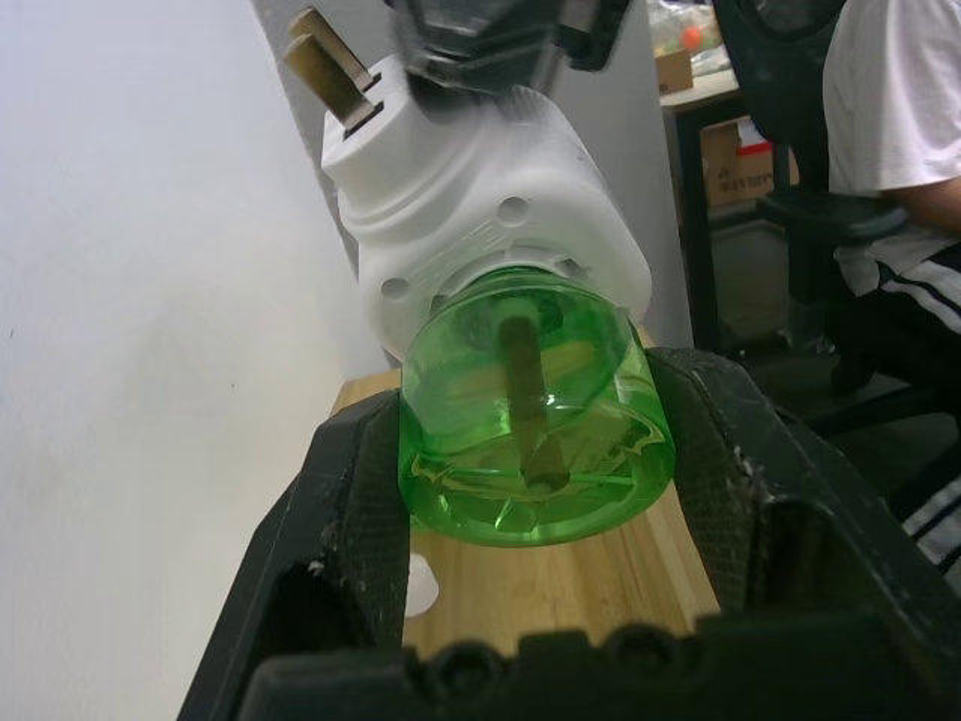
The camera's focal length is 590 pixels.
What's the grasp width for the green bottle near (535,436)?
4.0 cm
